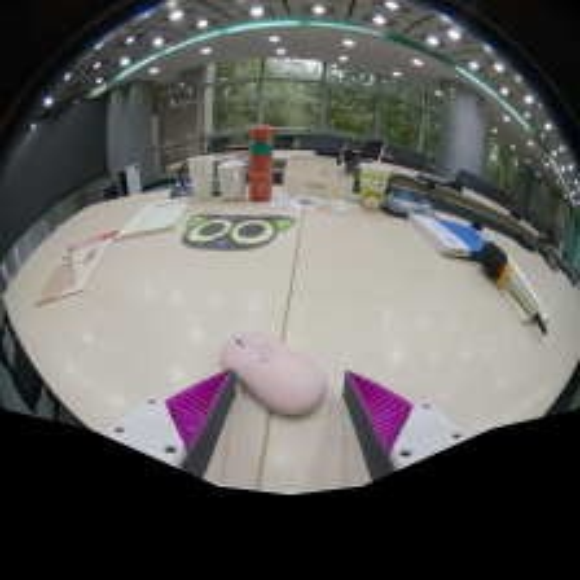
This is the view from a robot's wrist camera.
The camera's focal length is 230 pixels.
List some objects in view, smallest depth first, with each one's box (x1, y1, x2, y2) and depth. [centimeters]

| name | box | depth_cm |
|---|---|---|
| pink computer mouse | [220, 331, 326, 414] | 17.6 |
| blue and white box | [409, 215, 487, 262] | 43.6 |
| black cat-face mat | [181, 215, 295, 251] | 44.1 |
| red bottle | [249, 124, 274, 202] | 49.3 |
| green and white cup | [360, 163, 391, 212] | 50.4 |
| white notebook | [117, 199, 189, 241] | 50.7 |
| white cup | [189, 155, 215, 202] | 53.9 |
| white cup | [218, 161, 246, 202] | 54.7 |
| sticker sheet | [269, 194, 347, 215] | 60.5 |
| beige box | [282, 155, 352, 199] | 67.4 |

